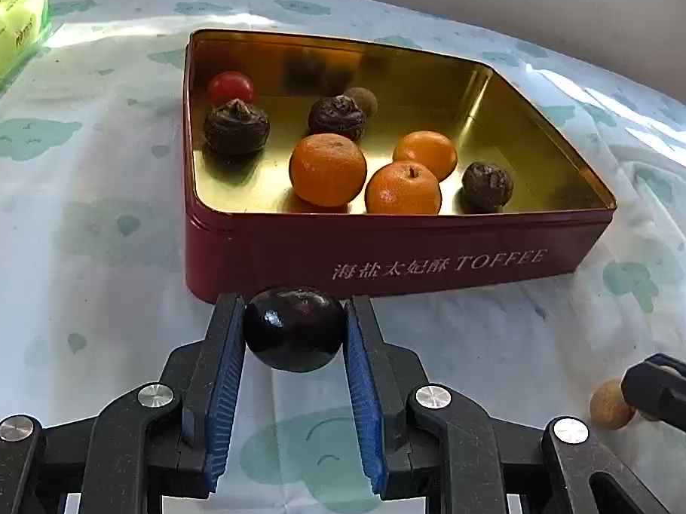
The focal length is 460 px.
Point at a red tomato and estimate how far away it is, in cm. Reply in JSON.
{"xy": [231, 88], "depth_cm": 28.5}
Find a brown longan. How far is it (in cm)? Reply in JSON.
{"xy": [610, 405], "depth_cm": 15.0}
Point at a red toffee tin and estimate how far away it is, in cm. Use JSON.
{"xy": [396, 258], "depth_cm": 18.9}
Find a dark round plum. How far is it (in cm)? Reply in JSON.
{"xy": [294, 327], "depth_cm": 11.0}
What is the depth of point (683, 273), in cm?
24.9
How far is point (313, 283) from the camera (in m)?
0.191
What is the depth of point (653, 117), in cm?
53.1
